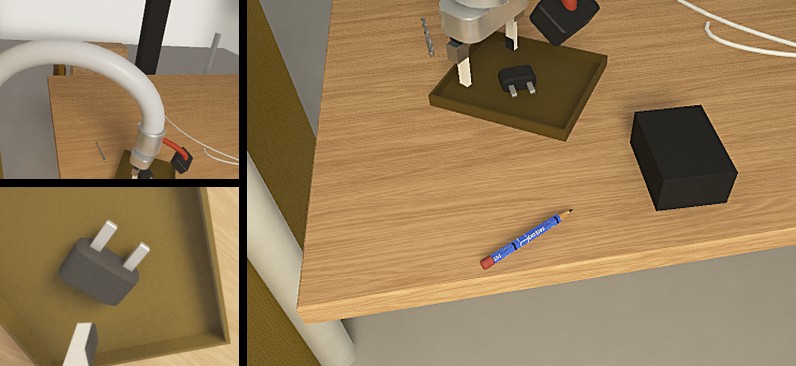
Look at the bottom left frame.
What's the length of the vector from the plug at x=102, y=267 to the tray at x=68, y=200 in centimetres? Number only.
4

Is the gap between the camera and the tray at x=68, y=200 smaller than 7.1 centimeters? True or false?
false

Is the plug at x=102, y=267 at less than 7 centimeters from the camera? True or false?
false

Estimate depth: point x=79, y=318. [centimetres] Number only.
19

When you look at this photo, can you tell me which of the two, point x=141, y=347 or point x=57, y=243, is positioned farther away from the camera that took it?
point x=141, y=347

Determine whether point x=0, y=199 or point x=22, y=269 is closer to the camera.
point x=0, y=199

